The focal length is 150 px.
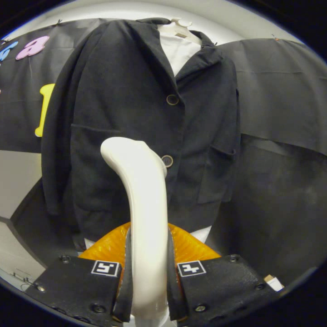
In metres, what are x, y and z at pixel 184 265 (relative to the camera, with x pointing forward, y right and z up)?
(0.062, 0.014, -0.066)

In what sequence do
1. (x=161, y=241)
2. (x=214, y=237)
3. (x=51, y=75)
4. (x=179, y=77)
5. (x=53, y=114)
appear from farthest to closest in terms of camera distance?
(x=214, y=237)
(x=51, y=75)
(x=179, y=77)
(x=53, y=114)
(x=161, y=241)

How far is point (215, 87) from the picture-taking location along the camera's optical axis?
26.3 cm

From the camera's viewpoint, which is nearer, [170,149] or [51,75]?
[170,149]

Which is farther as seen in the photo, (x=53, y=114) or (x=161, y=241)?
(x=53, y=114)

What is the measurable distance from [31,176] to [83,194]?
151 mm

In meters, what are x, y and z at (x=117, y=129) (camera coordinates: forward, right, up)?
(0.206, -0.069, 0.059)

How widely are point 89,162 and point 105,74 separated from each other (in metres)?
0.17

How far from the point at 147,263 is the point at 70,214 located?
288 mm

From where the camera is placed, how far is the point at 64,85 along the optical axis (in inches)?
6.95

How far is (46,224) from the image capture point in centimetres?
21.1

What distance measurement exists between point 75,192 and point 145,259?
189 mm

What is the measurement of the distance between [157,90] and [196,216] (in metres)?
0.30

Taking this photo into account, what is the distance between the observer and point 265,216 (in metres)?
0.44

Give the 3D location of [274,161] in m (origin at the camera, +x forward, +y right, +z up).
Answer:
(0.432, 0.422, 0.013)

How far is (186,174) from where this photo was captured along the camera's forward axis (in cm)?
28.0

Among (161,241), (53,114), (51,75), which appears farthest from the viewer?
(51,75)

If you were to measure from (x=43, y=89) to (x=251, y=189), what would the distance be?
1.04 m

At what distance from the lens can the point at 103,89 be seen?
18.4 cm

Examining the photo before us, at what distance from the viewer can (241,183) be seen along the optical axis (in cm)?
56.3

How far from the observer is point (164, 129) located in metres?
0.24

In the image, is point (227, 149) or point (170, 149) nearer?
point (170, 149)

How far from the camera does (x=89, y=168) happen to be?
0.671 feet
